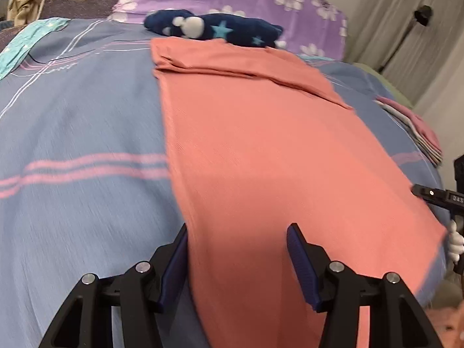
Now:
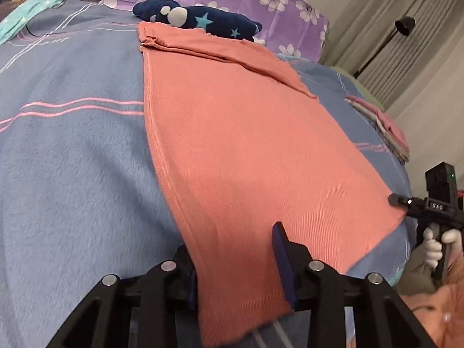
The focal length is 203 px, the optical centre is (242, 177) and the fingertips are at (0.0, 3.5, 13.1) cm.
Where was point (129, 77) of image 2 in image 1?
[146, 117]
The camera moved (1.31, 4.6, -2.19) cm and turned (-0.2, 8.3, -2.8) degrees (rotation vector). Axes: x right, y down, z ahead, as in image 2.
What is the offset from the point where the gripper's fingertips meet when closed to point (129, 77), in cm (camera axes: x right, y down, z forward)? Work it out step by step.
Match in image 1: (146, 117)
Lens distortion: too large to triangulate
Depth ≈ 16.9 cm
Right of the camera ≈ -11.9 cm
Down from the camera ≈ -10.4 cm
Offset = (right, down, depth) - fingertips = (-11.9, -10.4, 16.9) - (0.0, 3.5, 13.1) = (-11.9, -13.9, 3.8) cm
Between the fingers? no
